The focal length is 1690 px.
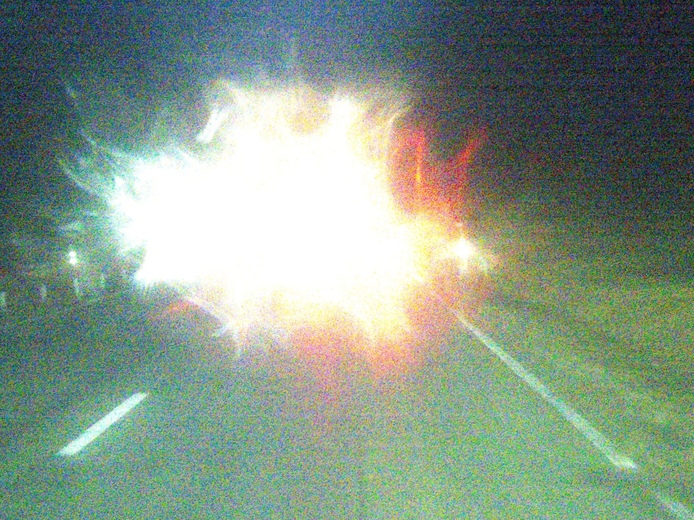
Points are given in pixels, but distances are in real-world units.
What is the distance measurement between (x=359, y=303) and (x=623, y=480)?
24219mm

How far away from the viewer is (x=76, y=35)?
6054cm

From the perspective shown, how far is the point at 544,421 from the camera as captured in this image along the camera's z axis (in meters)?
13.5

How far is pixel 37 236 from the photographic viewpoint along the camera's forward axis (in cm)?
4611

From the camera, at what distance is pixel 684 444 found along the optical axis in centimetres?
1104

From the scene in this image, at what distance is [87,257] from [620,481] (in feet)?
97.2

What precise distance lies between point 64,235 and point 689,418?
1118 inches

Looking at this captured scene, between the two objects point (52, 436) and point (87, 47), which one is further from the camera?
point (87, 47)

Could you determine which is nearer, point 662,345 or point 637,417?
point 637,417

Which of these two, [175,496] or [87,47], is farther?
[87,47]

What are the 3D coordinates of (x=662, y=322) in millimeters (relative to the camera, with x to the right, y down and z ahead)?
(3848, 757, 20572)

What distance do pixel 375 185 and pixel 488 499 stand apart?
25416mm

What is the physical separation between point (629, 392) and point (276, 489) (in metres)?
4.85

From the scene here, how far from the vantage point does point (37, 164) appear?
4596 centimetres

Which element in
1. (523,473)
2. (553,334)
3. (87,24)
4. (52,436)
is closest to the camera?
(523,473)

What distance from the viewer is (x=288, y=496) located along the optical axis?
31.6ft

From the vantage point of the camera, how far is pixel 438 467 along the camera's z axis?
10416 mm

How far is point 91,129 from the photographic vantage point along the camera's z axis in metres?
60.7

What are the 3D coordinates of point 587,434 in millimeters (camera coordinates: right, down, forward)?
(1747, 1261, 12259)

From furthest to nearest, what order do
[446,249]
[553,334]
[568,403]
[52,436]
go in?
[446,249]
[553,334]
[568,403]
[52,436]

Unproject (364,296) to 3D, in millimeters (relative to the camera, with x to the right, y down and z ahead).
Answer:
(360, 734, 34609)

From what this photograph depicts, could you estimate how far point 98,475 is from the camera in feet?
34.8

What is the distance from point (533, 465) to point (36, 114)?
3663 centimetres
